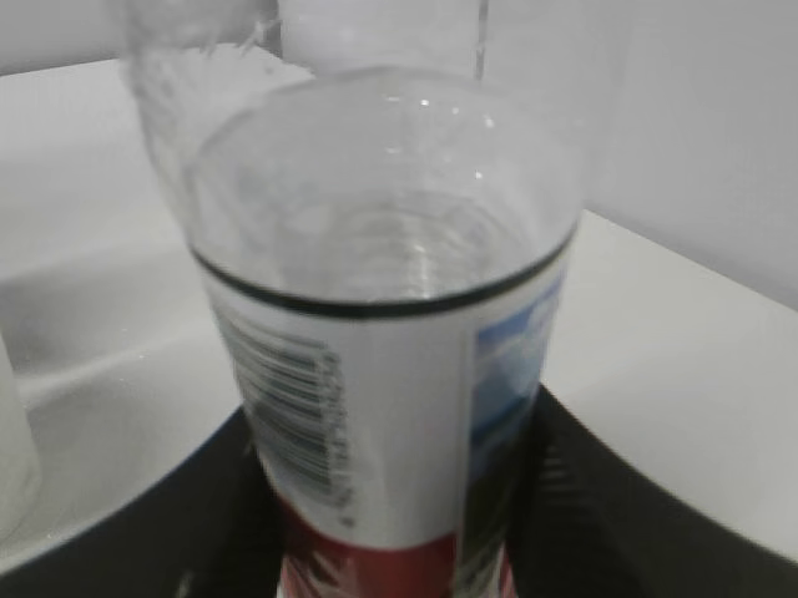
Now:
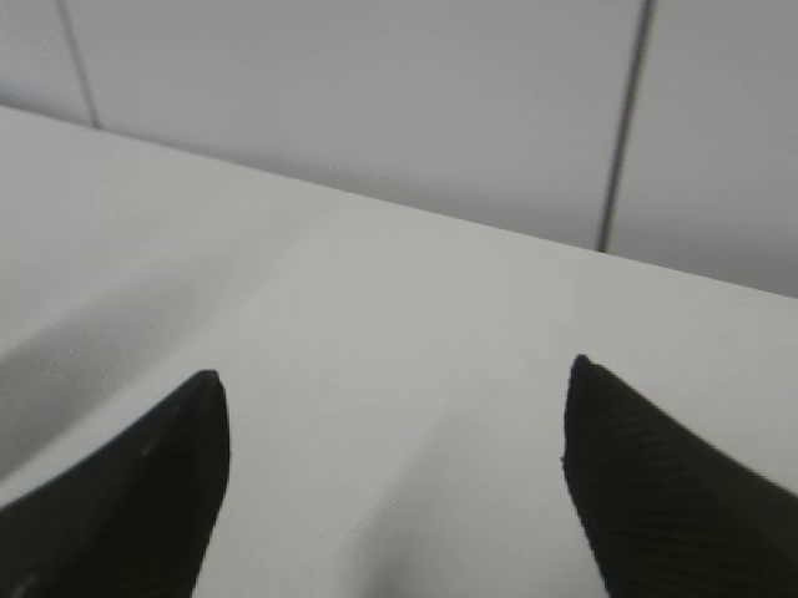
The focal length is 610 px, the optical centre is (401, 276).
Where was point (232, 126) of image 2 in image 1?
[668, 214]
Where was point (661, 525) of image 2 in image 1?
on the gripper
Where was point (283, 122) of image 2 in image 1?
[755, 231]
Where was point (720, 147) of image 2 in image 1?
out of view
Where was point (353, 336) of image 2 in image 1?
out of view
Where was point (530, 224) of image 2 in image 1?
out of view
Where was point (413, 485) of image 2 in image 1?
out of view
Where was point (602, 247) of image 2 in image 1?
out of view
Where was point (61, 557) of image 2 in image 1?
on the gripper
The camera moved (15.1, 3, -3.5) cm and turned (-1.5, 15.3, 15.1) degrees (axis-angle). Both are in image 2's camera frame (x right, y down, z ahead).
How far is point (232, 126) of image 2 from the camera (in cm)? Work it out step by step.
In image 1: (668, 214)
Lens distortion: small
With the camera's turn undone = (668, 214) rotated by (1.5, -15.3, -15.1) degrees = (468, 160)
Shift in x = 468 - 232 = 236 px
Pixels from centre = 468 - 401 = 67 px
Depth = (focal length * move right - pixels from centre * move ahead) / shift = (610 * 15.1 - 67 * (-3.5)) / 236 = (9211 - (-234.5)) / 236 = 9445.5 / 236 = 40.0 cm
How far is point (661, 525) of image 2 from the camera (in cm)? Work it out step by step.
In image 1: it moves with the camera, so can't triangulate
Estimated depth ~ 8.3 cm
